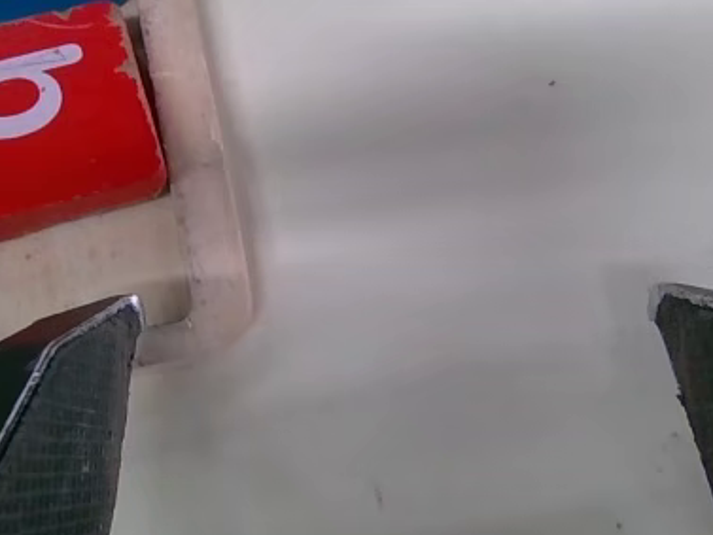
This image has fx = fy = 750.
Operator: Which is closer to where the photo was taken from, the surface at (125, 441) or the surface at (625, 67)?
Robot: surface at (125, 441)
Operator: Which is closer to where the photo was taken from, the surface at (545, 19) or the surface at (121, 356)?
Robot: surface at (121, 356)
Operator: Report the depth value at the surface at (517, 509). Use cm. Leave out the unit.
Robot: 11.4
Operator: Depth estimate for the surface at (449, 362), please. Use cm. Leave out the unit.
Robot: 12.0
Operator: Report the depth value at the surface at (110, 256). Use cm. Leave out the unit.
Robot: 11.6
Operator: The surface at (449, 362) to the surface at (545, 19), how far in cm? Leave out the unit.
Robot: 6.8
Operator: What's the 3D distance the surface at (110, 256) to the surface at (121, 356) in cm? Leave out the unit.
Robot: 3.0
